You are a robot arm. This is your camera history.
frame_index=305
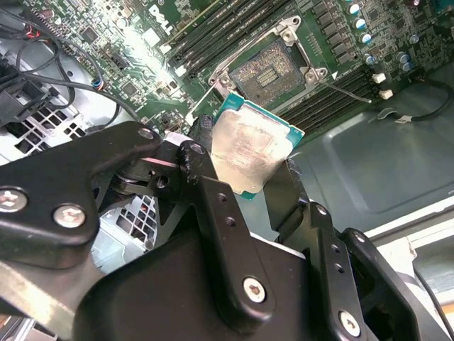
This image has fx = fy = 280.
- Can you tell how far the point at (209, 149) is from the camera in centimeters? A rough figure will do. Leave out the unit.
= 12
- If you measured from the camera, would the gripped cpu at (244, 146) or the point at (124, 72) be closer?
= gripped cpu at (244, 146)
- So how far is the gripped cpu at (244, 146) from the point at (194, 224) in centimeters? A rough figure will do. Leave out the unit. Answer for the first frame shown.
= 7
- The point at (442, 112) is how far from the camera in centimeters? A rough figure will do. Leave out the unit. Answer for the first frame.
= 24
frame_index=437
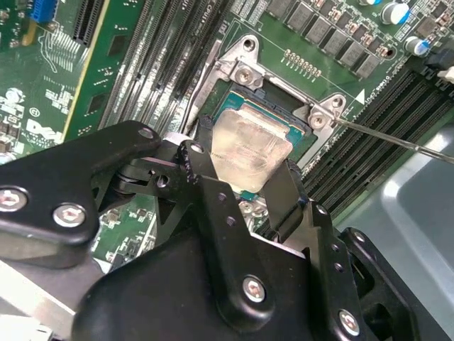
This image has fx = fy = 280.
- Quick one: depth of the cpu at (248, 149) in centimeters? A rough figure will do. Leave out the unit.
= 15
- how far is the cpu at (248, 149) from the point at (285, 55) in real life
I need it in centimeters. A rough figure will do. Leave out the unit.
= 5
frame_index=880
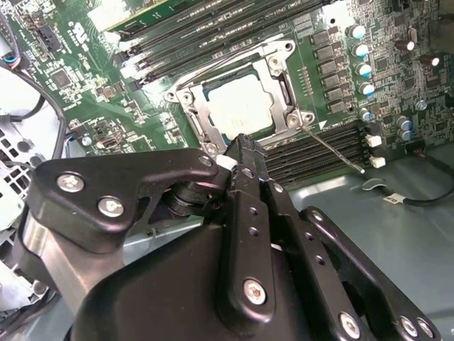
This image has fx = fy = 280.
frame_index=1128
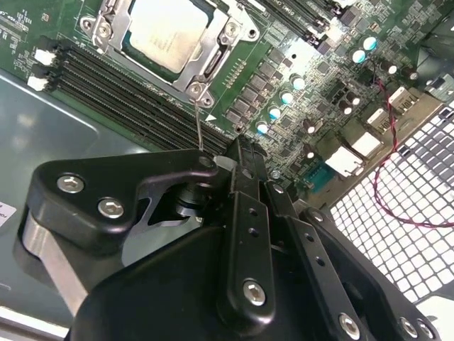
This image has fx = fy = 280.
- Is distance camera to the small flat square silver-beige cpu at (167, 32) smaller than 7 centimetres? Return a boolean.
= False
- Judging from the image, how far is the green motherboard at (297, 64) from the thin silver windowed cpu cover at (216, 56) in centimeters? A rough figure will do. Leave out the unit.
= 6
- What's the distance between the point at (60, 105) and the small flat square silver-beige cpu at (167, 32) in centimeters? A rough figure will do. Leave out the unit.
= 10
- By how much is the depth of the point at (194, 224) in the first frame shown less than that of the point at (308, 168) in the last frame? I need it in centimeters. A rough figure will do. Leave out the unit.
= 15
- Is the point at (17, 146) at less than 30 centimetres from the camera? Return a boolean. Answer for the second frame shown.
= True
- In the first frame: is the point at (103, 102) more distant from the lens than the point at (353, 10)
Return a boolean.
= True
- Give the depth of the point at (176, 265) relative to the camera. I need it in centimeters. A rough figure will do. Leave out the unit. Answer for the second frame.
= 7
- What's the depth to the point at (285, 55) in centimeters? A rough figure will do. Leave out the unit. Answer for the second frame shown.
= 14
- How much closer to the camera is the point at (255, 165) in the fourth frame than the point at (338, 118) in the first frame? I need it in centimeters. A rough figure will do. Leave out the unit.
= 17
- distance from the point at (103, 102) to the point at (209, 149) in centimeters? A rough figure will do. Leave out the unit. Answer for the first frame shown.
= 24
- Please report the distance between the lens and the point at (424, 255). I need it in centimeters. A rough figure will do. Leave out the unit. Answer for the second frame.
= 14
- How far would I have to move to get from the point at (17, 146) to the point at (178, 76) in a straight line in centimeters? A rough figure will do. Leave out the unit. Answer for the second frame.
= 11
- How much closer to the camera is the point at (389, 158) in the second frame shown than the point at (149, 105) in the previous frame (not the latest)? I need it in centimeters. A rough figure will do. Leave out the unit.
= 6
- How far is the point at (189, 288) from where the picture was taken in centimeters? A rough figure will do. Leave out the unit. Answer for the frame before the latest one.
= 6
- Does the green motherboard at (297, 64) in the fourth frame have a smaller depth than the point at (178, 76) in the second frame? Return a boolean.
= False
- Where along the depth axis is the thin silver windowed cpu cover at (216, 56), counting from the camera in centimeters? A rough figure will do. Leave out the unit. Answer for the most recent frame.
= 19
